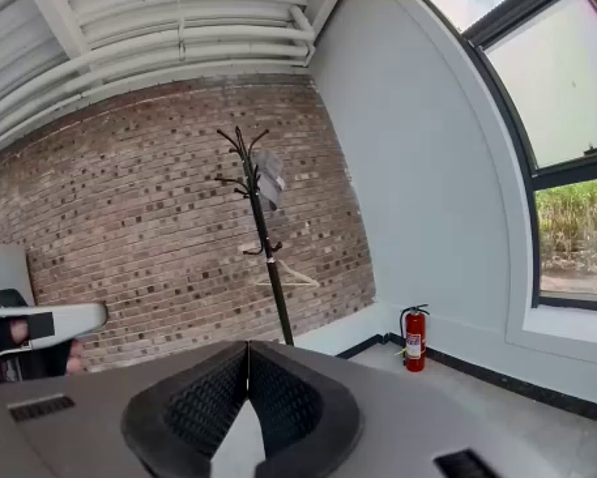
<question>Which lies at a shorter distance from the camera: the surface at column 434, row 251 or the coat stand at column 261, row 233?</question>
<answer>the coat stand at column 261, row 233</answer>
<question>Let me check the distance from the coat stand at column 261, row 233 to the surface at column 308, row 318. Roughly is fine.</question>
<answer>Somewhere around 814 mm.</answer>
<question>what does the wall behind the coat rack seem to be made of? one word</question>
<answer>brick</answer>
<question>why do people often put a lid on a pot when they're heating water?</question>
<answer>the lid traps heat and steam, so the water boils faster.</answer>
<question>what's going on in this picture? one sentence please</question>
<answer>a gripper points toward the corner of a room with a dark coat rack holding a grey cap and a hanger, a red fire extinguisher on the floor and a window on the right.</answer>
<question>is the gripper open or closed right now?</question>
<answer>the two dark fingers look closed, with their tips touching.</answer>
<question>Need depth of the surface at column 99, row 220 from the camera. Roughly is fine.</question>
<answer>Somewhere near 901 mm.</answer>
